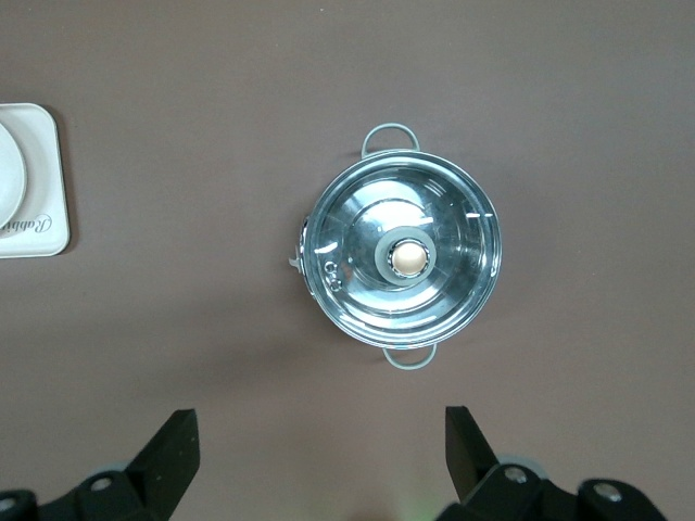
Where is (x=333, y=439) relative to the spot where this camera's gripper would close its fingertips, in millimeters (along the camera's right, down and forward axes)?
(-16, 227, 515)

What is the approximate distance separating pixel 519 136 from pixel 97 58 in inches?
24.65

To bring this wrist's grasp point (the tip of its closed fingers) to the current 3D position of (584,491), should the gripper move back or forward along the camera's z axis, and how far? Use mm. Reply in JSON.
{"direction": "back", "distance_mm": 67}

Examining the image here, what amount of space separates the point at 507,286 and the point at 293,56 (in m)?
0.470

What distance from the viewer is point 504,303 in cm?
65.6

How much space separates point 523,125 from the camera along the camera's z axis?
0.622 metres

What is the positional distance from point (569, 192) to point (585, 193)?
1.01 inches

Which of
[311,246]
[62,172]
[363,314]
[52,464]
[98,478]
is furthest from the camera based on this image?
[52,464]

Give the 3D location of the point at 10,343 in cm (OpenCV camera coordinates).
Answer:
(-52.7, 12.6, 64.6)

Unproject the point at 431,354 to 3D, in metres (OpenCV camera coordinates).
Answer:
(0.124, 0.141, 0.641)

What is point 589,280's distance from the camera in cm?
65.4

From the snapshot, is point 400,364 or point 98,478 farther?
point 400,364

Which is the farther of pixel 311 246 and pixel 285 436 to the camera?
pixel 285 436

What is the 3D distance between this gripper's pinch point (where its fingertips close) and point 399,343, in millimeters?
376

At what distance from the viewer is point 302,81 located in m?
0.609

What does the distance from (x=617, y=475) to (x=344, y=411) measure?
473 mm

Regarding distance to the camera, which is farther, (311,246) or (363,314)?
(363,314)

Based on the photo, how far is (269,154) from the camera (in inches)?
24.43

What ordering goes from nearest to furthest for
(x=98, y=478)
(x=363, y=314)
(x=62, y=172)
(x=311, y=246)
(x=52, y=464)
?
(x=98, y=478) → (x=311, y=246) → (x=363, y=314) → (x=62, y=172) → (x=52, y=464)

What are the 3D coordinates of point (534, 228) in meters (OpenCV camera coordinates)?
(0.283, -0.052, 0.642)

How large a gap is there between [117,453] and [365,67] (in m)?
0.716

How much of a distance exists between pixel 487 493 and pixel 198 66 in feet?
2.155

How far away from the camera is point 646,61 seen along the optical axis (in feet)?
2.015

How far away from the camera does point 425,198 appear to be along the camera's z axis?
588mm

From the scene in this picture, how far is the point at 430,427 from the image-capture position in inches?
26.77

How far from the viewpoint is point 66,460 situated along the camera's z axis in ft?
2.206

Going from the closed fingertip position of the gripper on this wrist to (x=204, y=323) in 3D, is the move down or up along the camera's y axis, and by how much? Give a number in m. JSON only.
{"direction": "down", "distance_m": 0.036}
